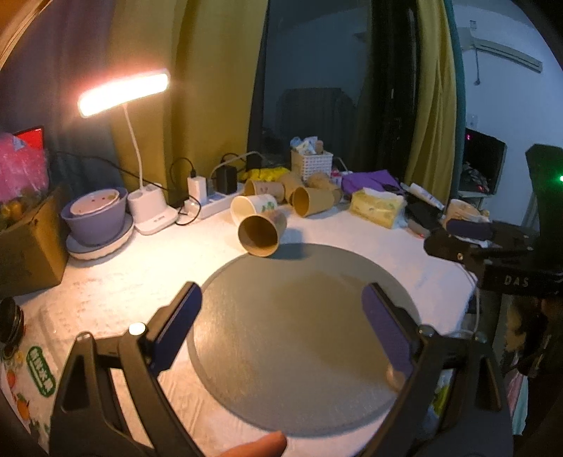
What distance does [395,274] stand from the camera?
0.33 metres

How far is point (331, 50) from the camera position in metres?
0.65

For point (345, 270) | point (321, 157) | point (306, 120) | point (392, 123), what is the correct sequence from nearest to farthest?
point (345, 270) → point (321, 157) → point (306, 120) → point (392, 123)

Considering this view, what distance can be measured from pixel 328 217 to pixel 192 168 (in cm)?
33.8

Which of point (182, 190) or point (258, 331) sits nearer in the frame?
point (258, 331)

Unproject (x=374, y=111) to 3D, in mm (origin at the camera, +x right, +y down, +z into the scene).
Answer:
(538, -661, 1002)

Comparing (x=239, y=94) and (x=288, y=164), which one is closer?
(x=239, y=94)

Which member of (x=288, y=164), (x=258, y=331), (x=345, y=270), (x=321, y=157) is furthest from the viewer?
(x=288, y=164)

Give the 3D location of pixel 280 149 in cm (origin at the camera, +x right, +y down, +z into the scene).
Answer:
(0.5, -26.8, 70.1)

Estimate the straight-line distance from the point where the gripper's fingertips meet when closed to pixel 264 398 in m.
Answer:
0.14

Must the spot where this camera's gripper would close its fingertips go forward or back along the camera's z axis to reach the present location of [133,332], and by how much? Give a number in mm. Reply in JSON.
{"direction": "back", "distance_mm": 65}

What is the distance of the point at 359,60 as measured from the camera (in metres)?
0.78

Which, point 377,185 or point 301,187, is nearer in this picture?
point 301,187

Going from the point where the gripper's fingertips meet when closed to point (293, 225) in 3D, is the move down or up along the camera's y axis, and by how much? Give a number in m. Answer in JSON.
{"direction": "up", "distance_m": 0.041}

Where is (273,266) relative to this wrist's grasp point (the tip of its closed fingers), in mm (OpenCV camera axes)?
(-9, 27, 209)

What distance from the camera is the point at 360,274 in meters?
0.33

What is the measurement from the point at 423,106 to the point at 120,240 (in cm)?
130.6

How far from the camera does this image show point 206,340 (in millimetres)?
215

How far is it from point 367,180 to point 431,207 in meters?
0.22

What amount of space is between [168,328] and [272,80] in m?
0.69

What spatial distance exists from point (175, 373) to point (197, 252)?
0.739 ft

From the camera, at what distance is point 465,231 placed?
0.557 feet

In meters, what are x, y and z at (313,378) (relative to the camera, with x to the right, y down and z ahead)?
(0.035, 0.155, 0.181)

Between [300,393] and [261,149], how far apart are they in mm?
629

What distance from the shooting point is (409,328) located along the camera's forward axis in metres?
0.07

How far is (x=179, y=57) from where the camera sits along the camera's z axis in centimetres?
32.9

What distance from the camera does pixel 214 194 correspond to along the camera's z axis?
0.53 m
